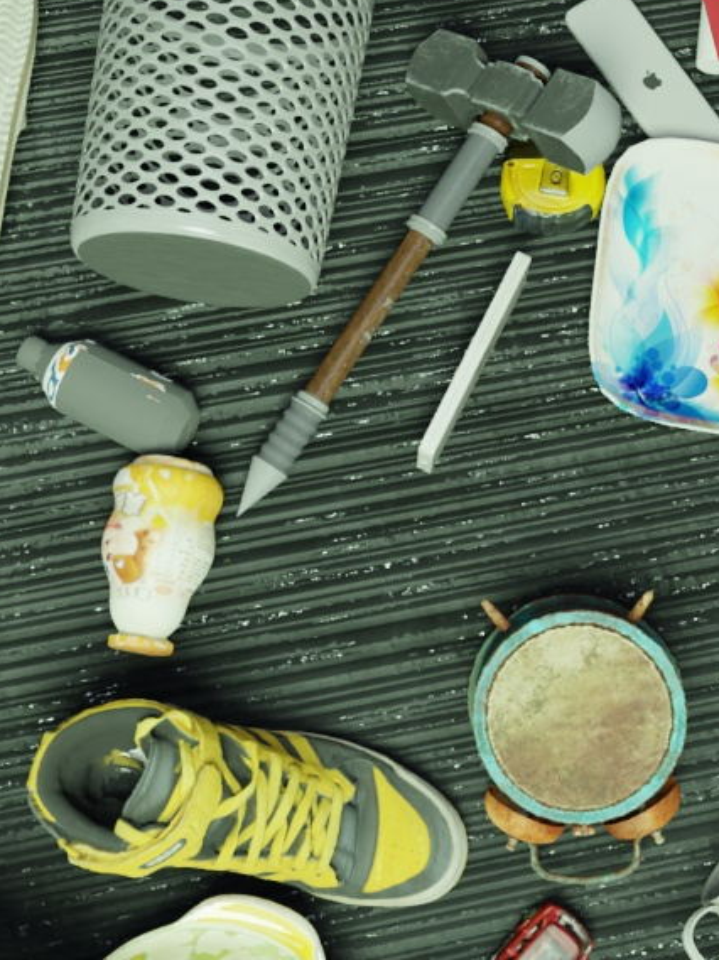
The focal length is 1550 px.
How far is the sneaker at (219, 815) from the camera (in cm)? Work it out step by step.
Edge pixels: (27, 776), (467, 832)
Real size across the view ≈ 23.2 cm
Apparent size = √((467 − 27)² + (832 − 776)²) = 444 px
Distance from the camera = focal length × real size / apparent size = 1550 × 23.2 / 444 = 81.0 cm
